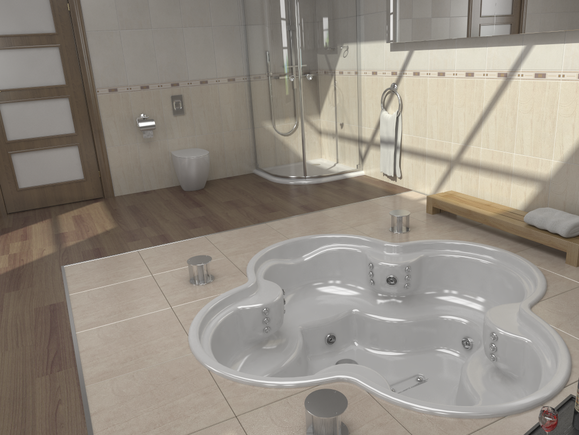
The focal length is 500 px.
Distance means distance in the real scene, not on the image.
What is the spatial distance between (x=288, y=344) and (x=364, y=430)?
4.26ft

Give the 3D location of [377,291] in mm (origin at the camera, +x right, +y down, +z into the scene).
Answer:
(606, 508, 3454)

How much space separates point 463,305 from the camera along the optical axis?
331cm

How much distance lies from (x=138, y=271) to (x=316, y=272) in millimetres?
1227

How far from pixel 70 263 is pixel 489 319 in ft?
8.81

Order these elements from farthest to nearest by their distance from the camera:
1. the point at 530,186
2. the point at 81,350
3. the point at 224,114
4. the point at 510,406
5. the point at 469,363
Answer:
the point at 224,114
the point at 530,186
the point at 469,363
the point at 81,350
the point at 510,406

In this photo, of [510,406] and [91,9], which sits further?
[91,9]

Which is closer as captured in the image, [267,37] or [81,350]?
[81,350]

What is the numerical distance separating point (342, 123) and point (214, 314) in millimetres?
2922

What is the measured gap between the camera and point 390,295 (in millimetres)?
3399

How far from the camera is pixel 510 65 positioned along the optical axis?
3.44m

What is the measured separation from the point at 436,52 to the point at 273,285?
7.79ft

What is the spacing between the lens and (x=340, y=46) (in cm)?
483

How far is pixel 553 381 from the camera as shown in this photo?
6.33 feet

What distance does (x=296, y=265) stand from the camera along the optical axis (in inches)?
140

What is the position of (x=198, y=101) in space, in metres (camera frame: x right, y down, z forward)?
(-0.95, -1.20, 5.22)

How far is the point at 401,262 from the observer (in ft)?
10.6

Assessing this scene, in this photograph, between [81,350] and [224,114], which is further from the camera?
[224,114]

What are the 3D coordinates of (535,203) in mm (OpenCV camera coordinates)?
(1702, -100, 3473)

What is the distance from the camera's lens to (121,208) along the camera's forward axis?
4.65 meters

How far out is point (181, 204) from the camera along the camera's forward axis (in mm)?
4676

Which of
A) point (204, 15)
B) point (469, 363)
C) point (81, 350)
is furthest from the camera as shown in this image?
point (204, 15)

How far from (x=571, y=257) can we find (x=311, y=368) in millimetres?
1690
